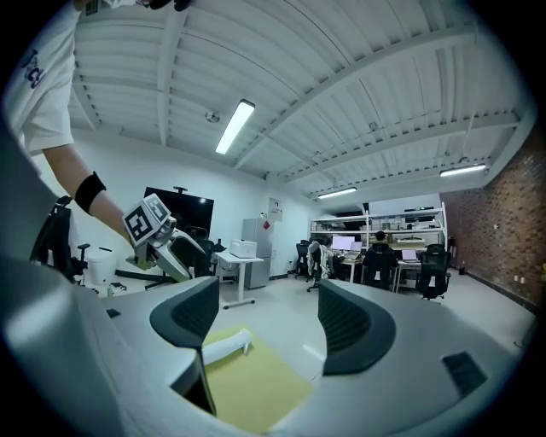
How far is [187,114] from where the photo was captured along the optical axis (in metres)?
1.582

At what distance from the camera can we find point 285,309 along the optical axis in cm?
173.3

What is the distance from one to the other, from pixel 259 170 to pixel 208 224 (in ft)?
6.552

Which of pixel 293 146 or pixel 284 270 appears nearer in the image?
pixel 293 146

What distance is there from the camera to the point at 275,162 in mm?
2943

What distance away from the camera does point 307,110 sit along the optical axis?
4.309ft

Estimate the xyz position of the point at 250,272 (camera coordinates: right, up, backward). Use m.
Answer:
(-0.374, -1.080, -2.418)

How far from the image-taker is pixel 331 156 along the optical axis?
7.859ft

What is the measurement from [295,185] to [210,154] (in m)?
2.579

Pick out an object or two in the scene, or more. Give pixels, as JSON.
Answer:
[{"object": "bottle", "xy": [227, 346]}, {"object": "table", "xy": [256, 389]}]

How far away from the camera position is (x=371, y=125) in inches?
55.63

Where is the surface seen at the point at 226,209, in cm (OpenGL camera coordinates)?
(-96.0, 18.3, -281.2)

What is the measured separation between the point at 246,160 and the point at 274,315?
9.371 ft

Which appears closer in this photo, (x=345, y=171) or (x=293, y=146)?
(x=293, y=146)

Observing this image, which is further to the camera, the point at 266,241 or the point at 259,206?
the point at 259,206

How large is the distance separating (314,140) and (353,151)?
2.675 ft

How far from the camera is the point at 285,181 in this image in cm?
362.8

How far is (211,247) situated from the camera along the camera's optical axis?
1.607 m
